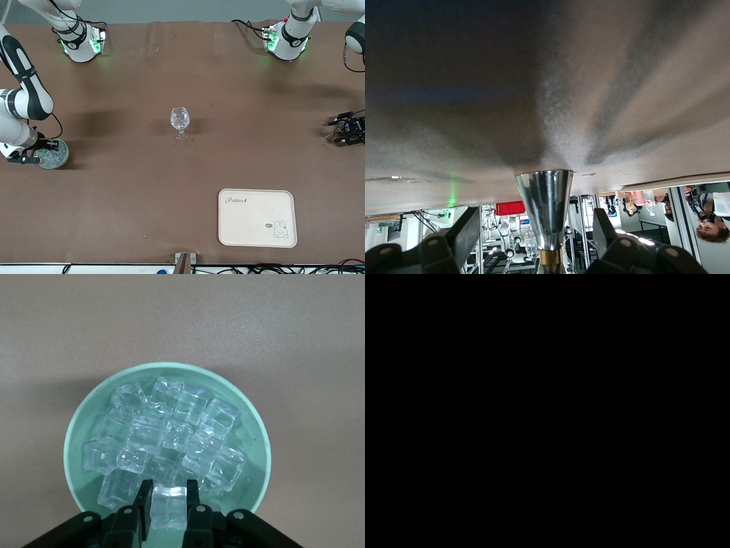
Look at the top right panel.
In this camera frame, is the cup @ 544,200 above or below where the gripper is pointing, i.e. should it move up or down?
Shift up, then it points at the cup @ 544,200.
Where is the cup @ 544,200 left-right relative to the gripper fingers, and how far?
About 0.8 centimetres to the right, I think.
